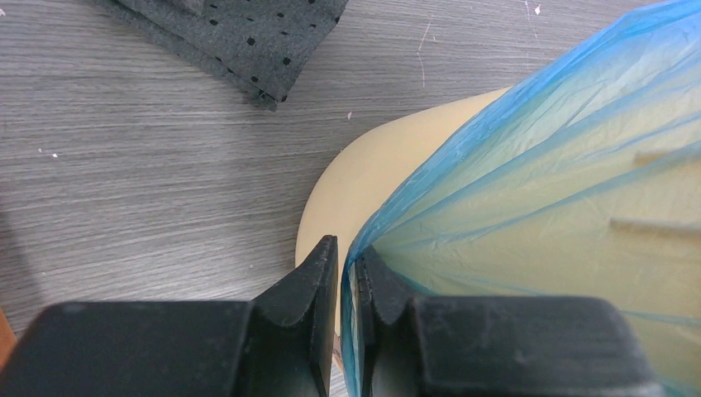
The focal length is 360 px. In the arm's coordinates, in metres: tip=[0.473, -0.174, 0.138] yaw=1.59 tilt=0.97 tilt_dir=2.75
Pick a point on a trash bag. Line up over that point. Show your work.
Trash bag: at (546, 207)
Spot straight below the gripper: (264, 224)
Offset right in the image ≈ 0.040 m
Offset up in the image ≈ 0.016 m
Image right, in the arm's axes = (cos(yaw), sin(yaw)) = (cos(1.59), sin(1.59)) = (-0.019, 1.000)
Image up, in the arm's axes = (-sin(yaw), cos(yaw)) = (-1.000, -0.019)
Move = offset right × image right + offset up × image up = 0.040 × (-0.019, 1.000) + 0.016 × (-1.000, -0.019) = (-0.017, 0.040) m
New position = tip + move = (0.473, -0.174) + (-0.017, 0.040) = (0.456, -0.134) m
Distance to move = √((-0.017)² + 0.040²) = 0.043 m
Lined up before moving (within 0.02 m)? 0.043 ≥ 0.02, so no
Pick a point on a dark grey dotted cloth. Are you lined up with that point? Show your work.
Dark grey dotted cloth: at (249, 39)
Spot straight below the gripper: (264, 224)
Offset right in the image ≈ -0.023 m
Offset up in the image ≈ 0.105 m
Image right, in the arm's axes = (cos(yaw), sin(yaw)) = (cos(1.59), sin(1.59)) = (-0.019, 1.000)
Image up, in the arm's axes = (-sin(yaw), cos(yaw)) = (-1.000, -0.019)
Move = offset right × image right + offset up × image up = -0.023 × (-0.019, 1.000) + 0.105 × (-1.000, -0.019) = (-0.105, -0.025) m
New position = tip + move = (0.473, -0.174) + (-0.105, -0.025) = (0.368, -0.199) m
Distance to move = √((-0.105)² + (-0.025)²) = 0.108 m
Lined up (within 0.02 m)? 0.108 ≥ 0.02, so no
